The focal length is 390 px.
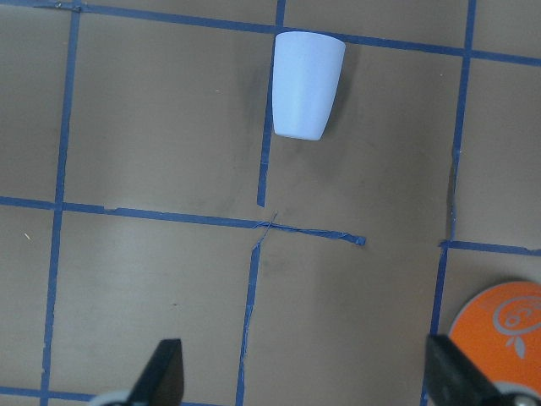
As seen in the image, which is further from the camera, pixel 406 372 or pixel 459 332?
pixel 406 372

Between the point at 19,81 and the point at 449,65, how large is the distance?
1.731 ft

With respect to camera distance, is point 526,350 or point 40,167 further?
point 40,167

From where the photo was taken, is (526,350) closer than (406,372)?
Yes

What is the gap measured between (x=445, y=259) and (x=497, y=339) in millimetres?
107

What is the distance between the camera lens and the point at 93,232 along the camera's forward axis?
1.580ft

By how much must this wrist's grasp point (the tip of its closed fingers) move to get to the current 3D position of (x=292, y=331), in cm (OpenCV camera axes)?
(1.5, 10.3, 33.7)

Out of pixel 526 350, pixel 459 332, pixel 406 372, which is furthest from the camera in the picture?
pixel 406 372

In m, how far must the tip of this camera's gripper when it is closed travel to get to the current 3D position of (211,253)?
0.340

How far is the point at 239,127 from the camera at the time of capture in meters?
0.485

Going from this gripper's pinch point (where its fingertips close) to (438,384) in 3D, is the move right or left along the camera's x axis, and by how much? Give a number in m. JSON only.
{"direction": "right", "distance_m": 0.045}

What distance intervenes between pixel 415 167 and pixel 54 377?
52.4cm

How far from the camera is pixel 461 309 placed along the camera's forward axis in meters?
0.506

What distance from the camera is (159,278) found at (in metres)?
0.488

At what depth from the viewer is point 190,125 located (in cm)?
48.2

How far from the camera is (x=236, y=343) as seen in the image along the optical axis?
1.626 feet

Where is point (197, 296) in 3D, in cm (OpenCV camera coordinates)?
(-9.3, 11.5, 49.1)

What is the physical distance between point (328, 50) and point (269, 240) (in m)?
0.231

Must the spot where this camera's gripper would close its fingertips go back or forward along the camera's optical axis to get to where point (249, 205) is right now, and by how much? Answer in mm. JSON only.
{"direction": "forward", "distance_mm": 329}

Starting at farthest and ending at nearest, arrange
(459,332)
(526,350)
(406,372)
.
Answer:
(406,372) → (459,332) → (526,350)

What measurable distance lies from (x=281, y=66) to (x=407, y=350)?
38.4 centimetres

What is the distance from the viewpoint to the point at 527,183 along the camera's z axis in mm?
502

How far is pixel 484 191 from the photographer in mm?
501

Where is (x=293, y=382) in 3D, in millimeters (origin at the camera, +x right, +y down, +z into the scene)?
(28, 228, 501)

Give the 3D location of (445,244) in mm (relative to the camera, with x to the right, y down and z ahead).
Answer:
(222, 52, 502)

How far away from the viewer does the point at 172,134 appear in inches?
18.94

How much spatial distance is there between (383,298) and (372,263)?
0.155ft
